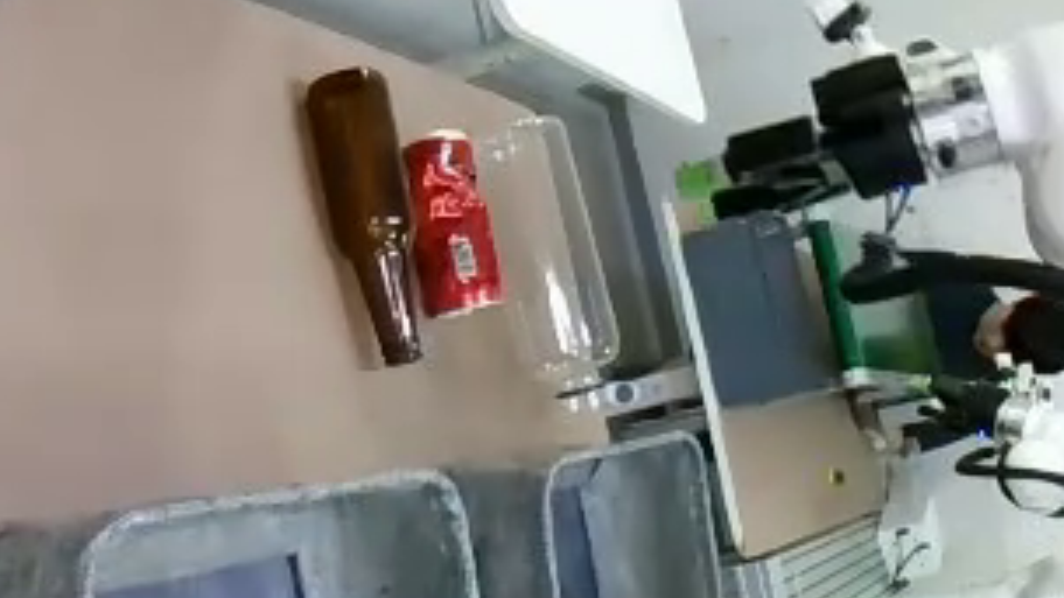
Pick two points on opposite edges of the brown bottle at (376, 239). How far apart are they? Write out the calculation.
Real span ≈ 19.6 cm
Opposite edges: (340, 71), (403, 361)
Span in the image = √((403 - 340)² + (361 - 71)²) = 297 px
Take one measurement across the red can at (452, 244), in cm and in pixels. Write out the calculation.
Real span ≈ 13.2 cm
Opposite edges: (430, 134), (466, 312)
Span in the image = √((466 - 430)² + (312 - 134)²) = 182 px
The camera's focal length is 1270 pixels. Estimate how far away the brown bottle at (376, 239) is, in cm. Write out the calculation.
Distance = focal length · real span / span in the image = 1270 · 19.6 / 297 = 83.8 cm
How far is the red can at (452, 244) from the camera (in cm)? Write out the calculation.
Distance = focal length · real span / span in the image = 1270 · 13.2 / 182 = 92.1 cm
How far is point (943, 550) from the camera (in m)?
2.86
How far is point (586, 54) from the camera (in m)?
1.32
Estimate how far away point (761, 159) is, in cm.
81.4
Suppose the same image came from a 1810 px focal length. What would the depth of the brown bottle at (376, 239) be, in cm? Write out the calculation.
Distance = focal length · real span / span in the image = 1810 · 19.6 / 297 = 119.4 cm
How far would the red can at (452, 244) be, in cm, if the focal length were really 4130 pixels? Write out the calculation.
Distance = focal length · real span / span in the image = 4130 · 13.2 / 182 = 299.5 cm
